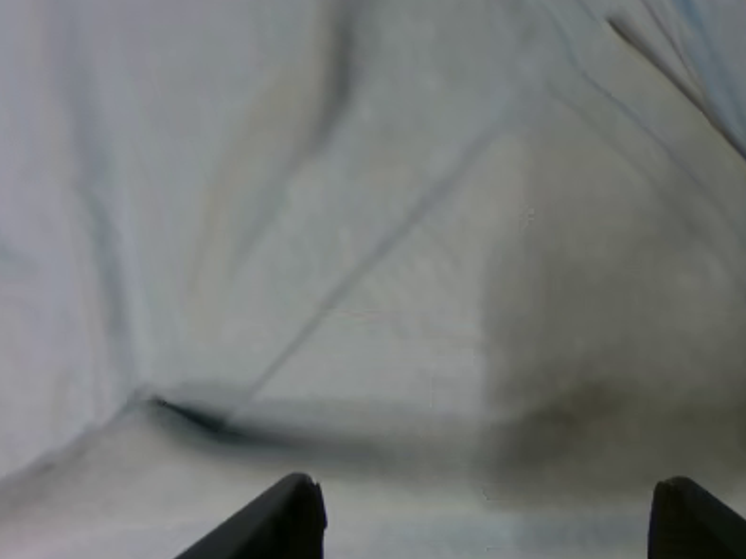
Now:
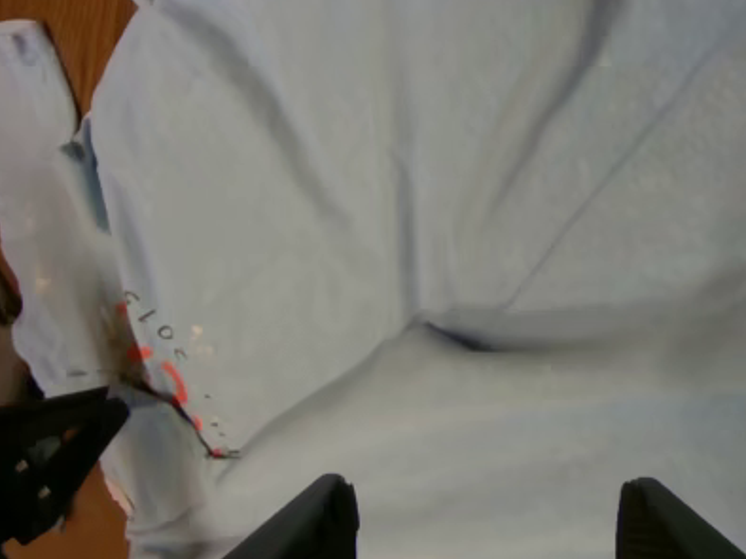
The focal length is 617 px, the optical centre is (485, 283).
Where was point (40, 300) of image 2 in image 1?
out of view
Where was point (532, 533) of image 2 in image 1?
out of view
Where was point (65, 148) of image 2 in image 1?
out of view
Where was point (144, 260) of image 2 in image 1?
out of view
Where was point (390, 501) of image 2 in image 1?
out of view
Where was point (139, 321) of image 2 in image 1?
out of view
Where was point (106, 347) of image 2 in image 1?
out of view
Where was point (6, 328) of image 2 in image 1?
out of view
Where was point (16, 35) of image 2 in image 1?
out of view
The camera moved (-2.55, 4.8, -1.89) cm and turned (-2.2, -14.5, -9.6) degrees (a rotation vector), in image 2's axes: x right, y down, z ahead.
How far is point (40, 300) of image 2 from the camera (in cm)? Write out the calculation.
Match in image 1: out of view, so can't triangulate
Depth by eye ≈ 53.4 cm
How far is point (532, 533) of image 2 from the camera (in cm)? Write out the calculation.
Match in image 1: out of view, so can't triangulate
Depth by eye ≈ 26.2 cm
